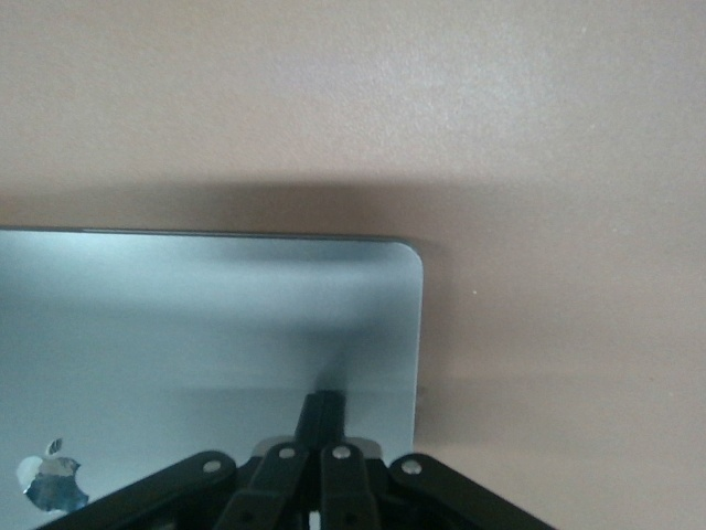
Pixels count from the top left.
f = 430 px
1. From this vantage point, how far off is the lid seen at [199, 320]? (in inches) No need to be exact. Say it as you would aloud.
Six inches
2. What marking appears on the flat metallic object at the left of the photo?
A shiny apple-shaped logo
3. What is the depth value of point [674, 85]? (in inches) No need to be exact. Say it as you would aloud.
Six inches
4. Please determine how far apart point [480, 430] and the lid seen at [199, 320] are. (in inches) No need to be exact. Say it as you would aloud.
Five inches
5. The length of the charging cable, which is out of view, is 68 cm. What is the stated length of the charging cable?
The charging cable is stated to be 68 cm long.
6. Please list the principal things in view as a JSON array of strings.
["silver-grey Apple laptop", "black gripper", "beige surface"]
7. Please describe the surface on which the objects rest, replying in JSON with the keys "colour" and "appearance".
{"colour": "beige", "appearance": "plain and smooth, with a slight sheen"}
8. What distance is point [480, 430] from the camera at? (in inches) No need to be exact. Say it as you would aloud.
Seven inches
